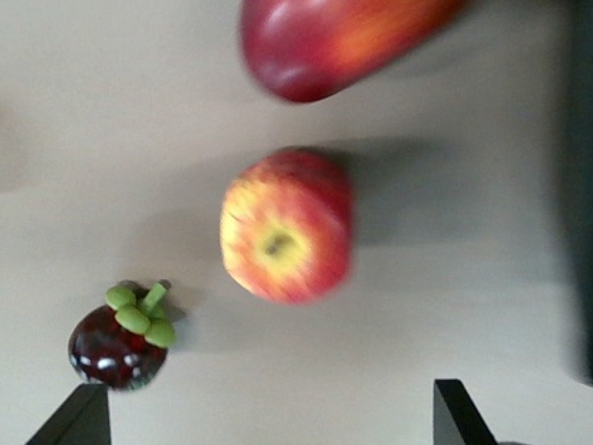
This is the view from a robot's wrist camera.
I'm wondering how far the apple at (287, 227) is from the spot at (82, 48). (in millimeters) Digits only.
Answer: 146
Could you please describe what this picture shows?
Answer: A red and yellow apple, a dark round fruit with a green top and part of a smooth red and orange fruit lie on a pale surface, with dark gripper fingers at the bottom edge.
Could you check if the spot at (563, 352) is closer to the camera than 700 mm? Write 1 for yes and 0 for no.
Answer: 1
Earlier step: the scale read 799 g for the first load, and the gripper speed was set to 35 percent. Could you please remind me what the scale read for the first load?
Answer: The scale read 799 g for the first load.
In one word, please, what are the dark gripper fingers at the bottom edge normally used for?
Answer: Grasping
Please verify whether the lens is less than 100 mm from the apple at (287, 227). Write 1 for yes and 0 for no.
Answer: 0
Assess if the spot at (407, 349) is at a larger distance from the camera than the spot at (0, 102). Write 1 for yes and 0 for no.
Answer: 1
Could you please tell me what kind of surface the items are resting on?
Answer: They are resting on a plain, pale greyish surface.
